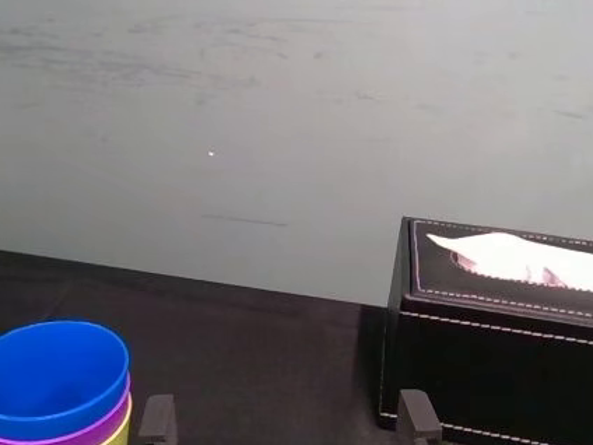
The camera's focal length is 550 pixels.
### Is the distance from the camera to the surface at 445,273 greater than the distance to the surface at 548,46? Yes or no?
no

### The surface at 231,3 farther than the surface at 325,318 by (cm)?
19.7 centimeters

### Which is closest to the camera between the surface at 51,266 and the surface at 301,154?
the surface at 51,266

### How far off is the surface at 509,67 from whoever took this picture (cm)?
63.3 centimeters

